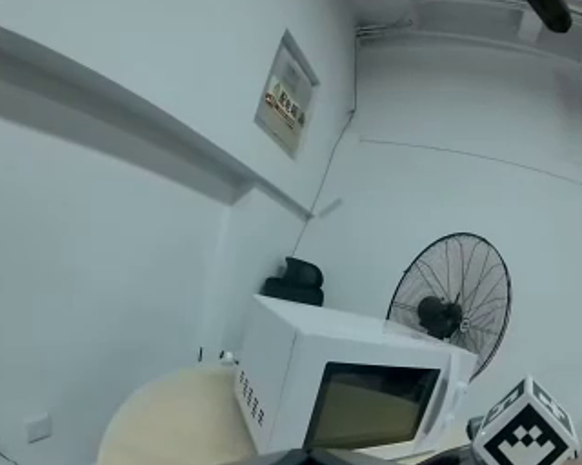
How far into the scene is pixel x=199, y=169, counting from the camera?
The range from the camera to pixel x=199, y=169 is 124.4 centimetres.
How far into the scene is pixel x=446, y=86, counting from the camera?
The range from the camera to pixel x=446, y=86 is 190.5 centimetres.
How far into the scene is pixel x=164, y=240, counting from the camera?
The range from the camera to pixel x=164, y=240 is 111.7 centimetres.
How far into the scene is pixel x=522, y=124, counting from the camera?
The range from the camera to pixel x=522, y=124 is 161.9 centimetres.
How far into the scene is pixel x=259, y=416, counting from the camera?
The range from the camera to pixel x=259, y=416 is 39.1 centimetres.
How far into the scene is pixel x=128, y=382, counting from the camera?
The range from the camera to pixel x=128, y=382 is 94.9 centimetres.
